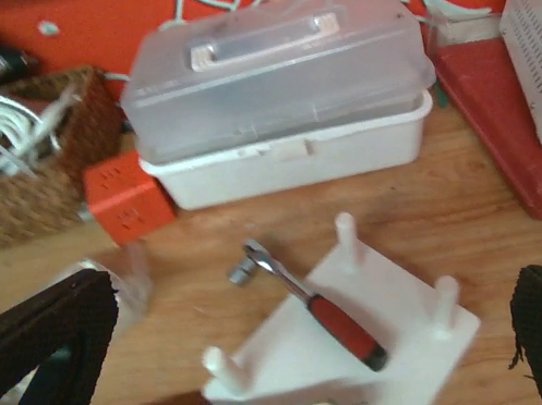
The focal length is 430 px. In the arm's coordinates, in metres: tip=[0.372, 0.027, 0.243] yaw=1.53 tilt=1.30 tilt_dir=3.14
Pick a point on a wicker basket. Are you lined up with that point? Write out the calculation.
Wicker basket: pixel (21, 208)
Spot straight below the gripper: below the image
Error right in the image ≈ -0.296 m
Error up in the image ≈ 0.190 m
Image right, in the arm's axes = (cos(yaw), sin(yaw)) = (cos(1.53), sin(1.53)) = (0.041, 0.999)
Image up, in the arm's axes = (-sin(yaw), cos(yaw)) = (-0.999, 0.041)
Move = error right × image right + error up × image up = -0.296 × (0.041, 0.999) + 0.190 × (-0.999, 0.041) = (-0.202, -0.288) m
New position = tip + move = (0.372, 0.027) + (-0.202, -0.288) = (0.170, -0.261) m
Distance to move = √((-0.202)² + (-0.288)²) = 0.352 m
Lined up (within 0.02 m)? 0.352 ≥ 0.02, so no
